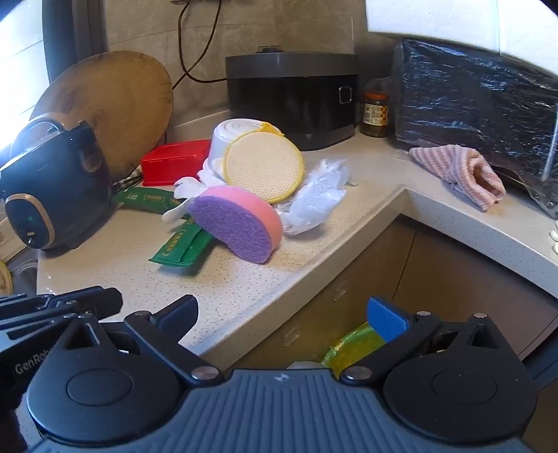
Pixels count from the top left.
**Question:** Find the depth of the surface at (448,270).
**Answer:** about 410 mm

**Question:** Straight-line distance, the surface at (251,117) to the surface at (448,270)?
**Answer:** about 526 mm

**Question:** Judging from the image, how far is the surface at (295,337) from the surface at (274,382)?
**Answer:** about 268 mm

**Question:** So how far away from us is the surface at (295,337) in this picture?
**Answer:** about 306 mm

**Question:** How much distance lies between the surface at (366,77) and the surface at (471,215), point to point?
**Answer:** about 525 mm

